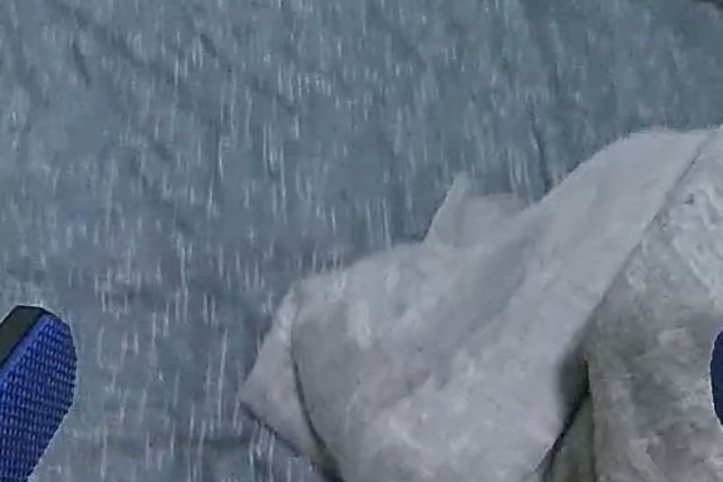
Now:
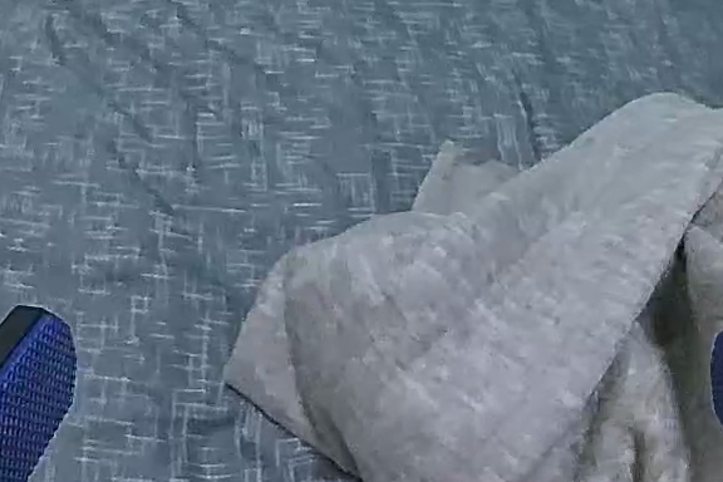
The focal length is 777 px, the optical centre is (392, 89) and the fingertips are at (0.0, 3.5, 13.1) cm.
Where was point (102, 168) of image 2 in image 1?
[125, 189]
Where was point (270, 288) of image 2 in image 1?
[284, 315]
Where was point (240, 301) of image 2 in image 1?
[257, 324]
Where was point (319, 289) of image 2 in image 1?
[321, 323]
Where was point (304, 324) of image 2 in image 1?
[305, 356]
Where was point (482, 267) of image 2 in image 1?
[465, 315]
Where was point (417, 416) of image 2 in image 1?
[398, 452]
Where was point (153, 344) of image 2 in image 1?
[173, 363]
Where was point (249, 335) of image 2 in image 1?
[265, 359]
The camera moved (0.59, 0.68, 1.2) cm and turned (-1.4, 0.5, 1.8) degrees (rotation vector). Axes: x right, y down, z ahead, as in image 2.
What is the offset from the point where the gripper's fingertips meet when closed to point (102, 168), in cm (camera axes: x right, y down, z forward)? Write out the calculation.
Same point in image 1: (125, 189)
Lens distortion: too large to triangulate
Estimated depth ~ 34.5 cm
Right of the camera ~ -13.6 cm
Down from the camera ~ 3.7 cm
Offset = (right, down, depth) - fingertips = (-13.6, 3.7, 34.5) - (0.0, 3.5, 13.1) = (-13.6, 0.2, 21.4) cm
Would the fingertips close on that exact spot? no
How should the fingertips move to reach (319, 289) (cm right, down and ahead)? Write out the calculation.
Same point in image 1: (321, 323)
Lens distortion: too large to triangulate
Estimated depth ~ 26.8 cm
Right of the camera ~ -2.6 cm
Down from the camera ~ 7.1 cm
Offset = (right, down, depth) - fingertips = (-2.6, 7.1, 26.8) - (0.0, 3.5, 13.1) = (-2.6, 3.6, 13.7) cm
Would the fingertips close on that exact spot? no
